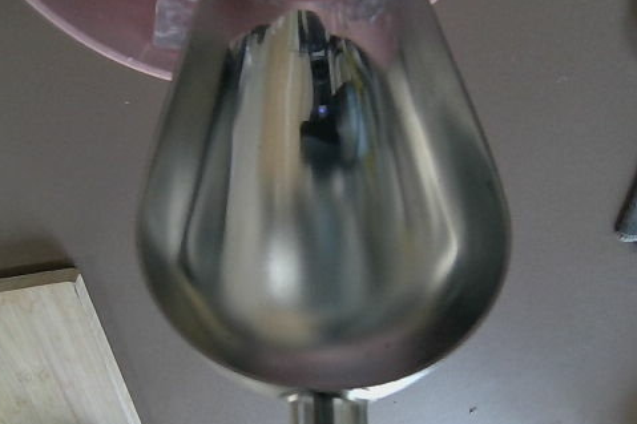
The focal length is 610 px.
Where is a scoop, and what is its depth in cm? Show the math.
Pixel: (322, 218)
Opposite edges: (157, 301), (495, 292)
Size in pixels = √((495 - 157)² + (301 - 292)²) = 338 px
Physical size ≈ 7.3 cm
Depth = focal length × physical size / size in pixels = 610 × 7.3 / 338 = 13.2 cm
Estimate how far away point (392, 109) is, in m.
0.137
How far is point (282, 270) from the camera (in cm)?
12.4
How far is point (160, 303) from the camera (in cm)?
13.4
